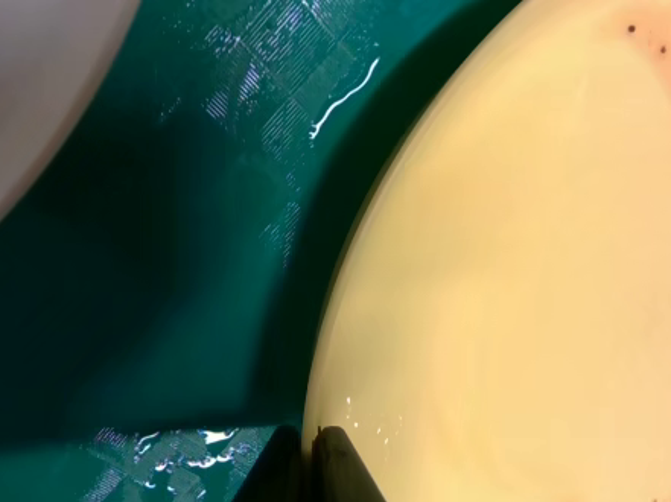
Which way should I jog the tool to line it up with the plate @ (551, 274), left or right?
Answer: Right
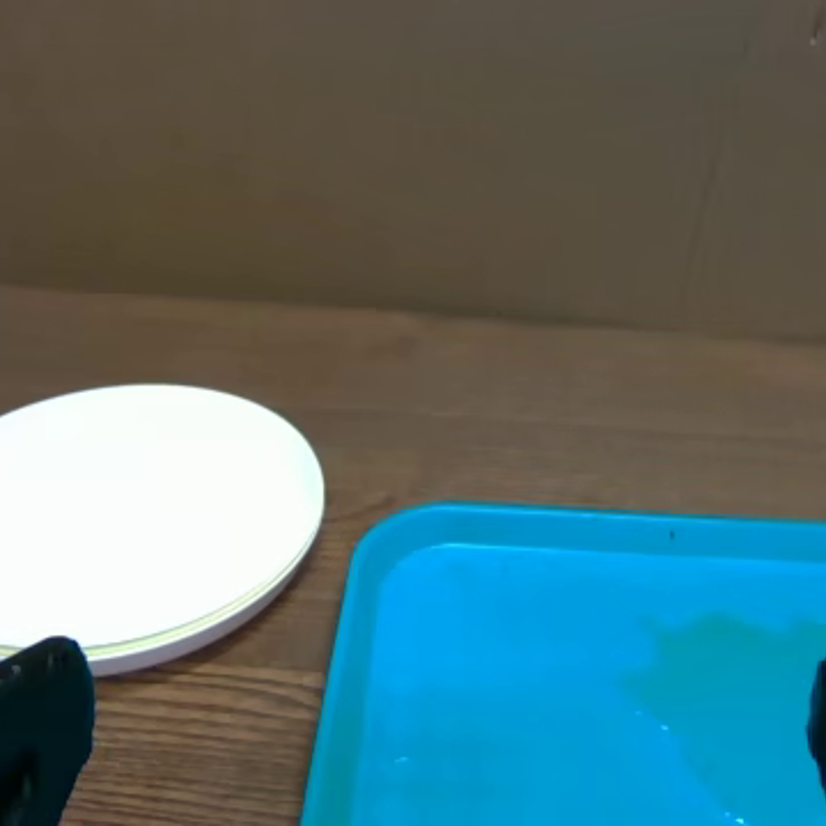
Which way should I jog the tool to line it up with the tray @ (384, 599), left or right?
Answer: Left
